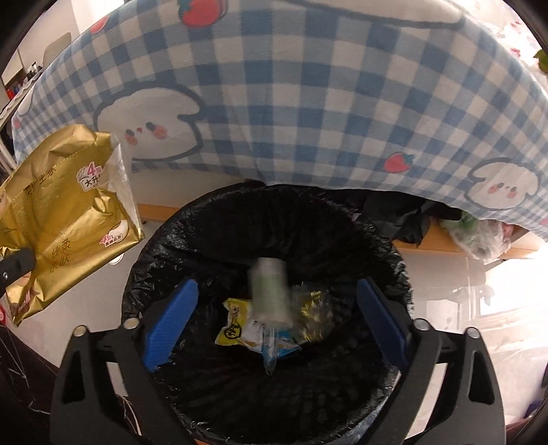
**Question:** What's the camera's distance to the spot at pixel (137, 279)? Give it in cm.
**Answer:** 17.3

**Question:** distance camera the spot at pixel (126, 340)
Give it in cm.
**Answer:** 5.2

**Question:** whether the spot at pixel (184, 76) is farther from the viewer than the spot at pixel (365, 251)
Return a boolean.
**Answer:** False

